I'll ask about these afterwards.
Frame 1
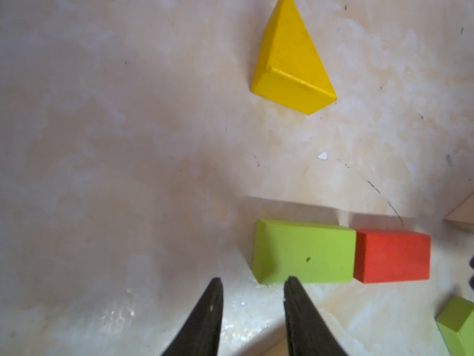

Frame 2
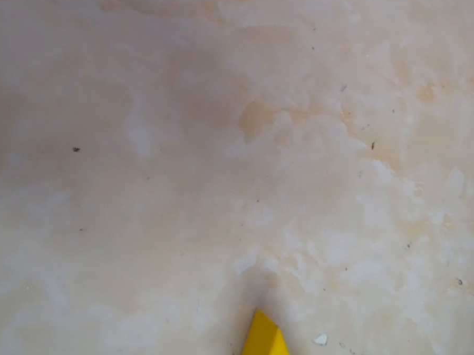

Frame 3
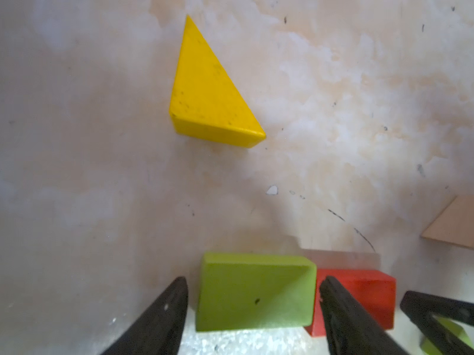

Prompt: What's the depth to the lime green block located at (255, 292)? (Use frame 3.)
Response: The depth is 9.7 centimeters.

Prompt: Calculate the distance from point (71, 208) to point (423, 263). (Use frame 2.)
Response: roughly 18.5 centimeters

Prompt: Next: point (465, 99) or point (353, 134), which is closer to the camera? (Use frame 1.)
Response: That's point (353, 134).

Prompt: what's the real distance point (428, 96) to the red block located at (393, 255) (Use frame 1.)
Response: roughly 12.8 centimeters

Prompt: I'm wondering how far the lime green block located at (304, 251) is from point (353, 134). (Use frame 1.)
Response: 8.5 centimeters

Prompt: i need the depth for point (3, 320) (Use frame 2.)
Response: Roughly 14.6 centimeters.

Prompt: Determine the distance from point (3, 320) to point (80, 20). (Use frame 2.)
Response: roughly 11.4 centimeters

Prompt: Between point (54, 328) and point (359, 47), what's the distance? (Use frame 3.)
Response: Around 22.8 centimeters.

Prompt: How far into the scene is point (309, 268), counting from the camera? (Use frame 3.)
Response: The camera is 10.4 centimeters from point (309, 268).

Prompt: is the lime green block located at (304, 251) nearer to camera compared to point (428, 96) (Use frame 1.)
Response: Yes.

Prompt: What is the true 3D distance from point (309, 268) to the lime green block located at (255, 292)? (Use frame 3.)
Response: Roughly 3.1 centimeters.

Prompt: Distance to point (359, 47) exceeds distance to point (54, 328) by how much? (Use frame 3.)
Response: Approximately 4.3 centimeters.

